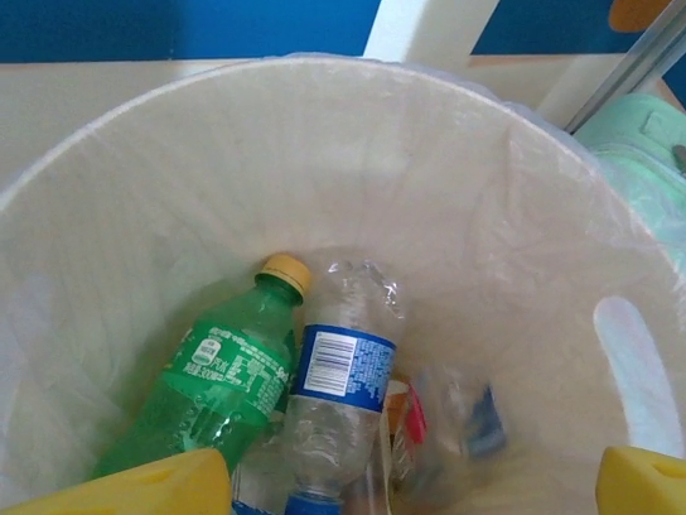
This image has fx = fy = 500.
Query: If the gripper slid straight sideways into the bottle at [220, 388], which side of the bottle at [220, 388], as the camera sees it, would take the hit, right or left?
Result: Right
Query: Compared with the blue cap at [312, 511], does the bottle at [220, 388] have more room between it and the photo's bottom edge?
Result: Yes
